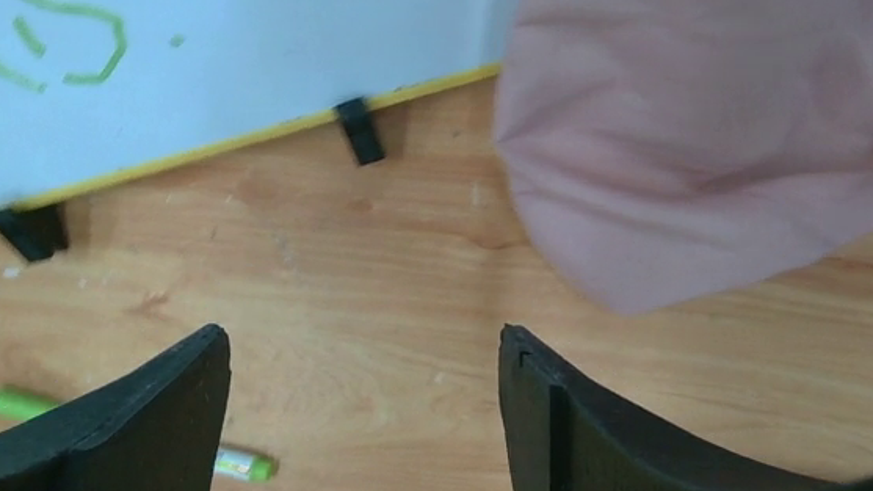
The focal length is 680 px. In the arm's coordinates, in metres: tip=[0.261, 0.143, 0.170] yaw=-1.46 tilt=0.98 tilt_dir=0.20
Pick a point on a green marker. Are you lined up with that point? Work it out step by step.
Green marker: pixel (251, 465)
Spot straight below the gripper: (424, 333)
Offset right in the picture ≈ -0.076 m
Offset up in the picture ≈ -0.058 m
Picture right, in the arm's axes = (cos(yaw), sin(yaw)) = (cos(-1.46), sin(-1.46)) = (0.111, -0.994)
Picture up, in the arm's axes = (-sin(yaw), cos(yaw)) = (0.994, 0.111)
Move = offset right * picture right + offset up * picture up = -0.076 * (0.111, -0.994) + (-0.058) * (0.994, 0.111) = (-0.066, 0.069) m
Goal = tip + move = (0.261, 0.143) + (-0.066, 0.069) = (0.195, 0.212) m
Length of the move = sqrt((-0.066)^2 + 0.069^2) = 0.095 m
Lined up (within 0.02 m)? 0.095 >= 0.02, so no
